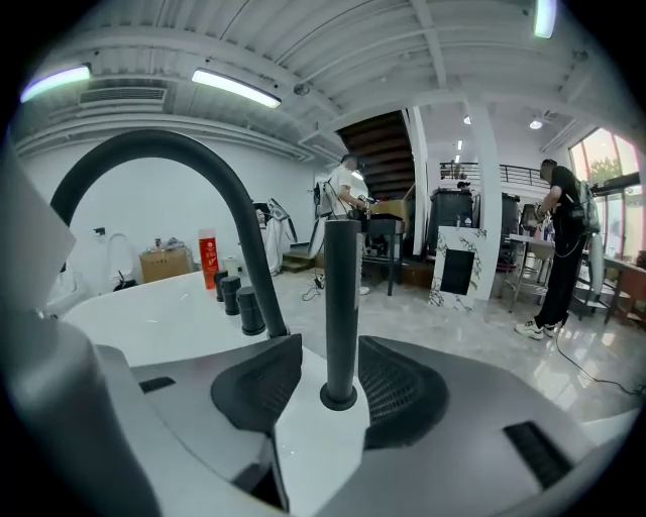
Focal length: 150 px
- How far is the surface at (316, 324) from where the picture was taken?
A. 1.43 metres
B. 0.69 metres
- A
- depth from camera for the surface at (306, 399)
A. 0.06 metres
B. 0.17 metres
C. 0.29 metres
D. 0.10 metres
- B
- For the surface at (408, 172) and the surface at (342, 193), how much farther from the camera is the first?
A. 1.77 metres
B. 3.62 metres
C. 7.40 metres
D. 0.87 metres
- A
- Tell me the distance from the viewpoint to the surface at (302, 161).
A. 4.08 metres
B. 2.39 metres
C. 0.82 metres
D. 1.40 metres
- A
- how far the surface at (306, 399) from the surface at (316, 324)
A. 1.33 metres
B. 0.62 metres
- A
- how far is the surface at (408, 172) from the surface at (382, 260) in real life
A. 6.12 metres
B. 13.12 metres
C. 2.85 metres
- C
